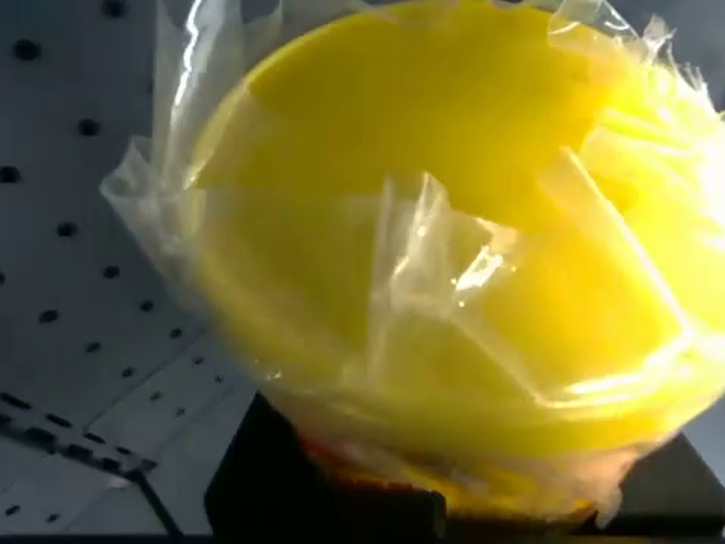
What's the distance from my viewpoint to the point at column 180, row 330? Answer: about 0.240 m
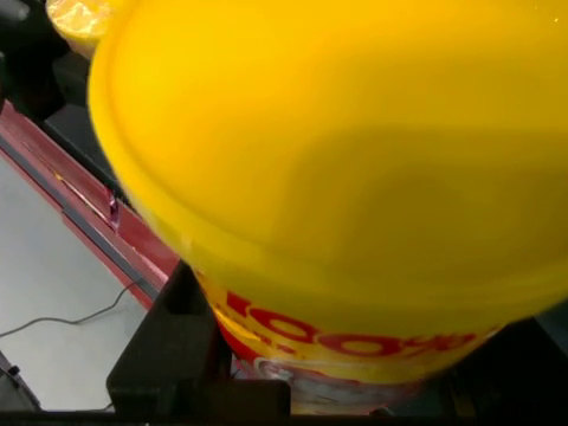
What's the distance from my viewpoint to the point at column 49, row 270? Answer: about 1.303 m
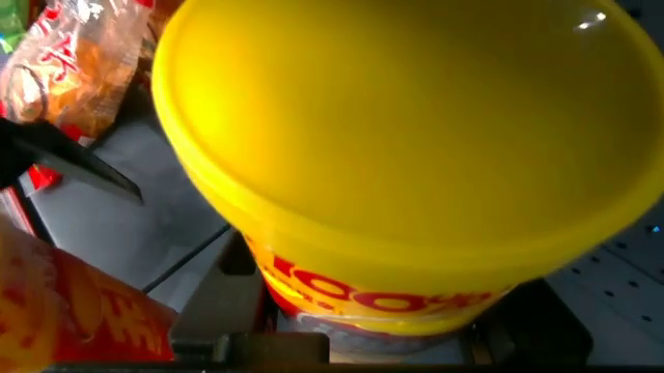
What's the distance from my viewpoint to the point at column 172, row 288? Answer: about 0.270 m
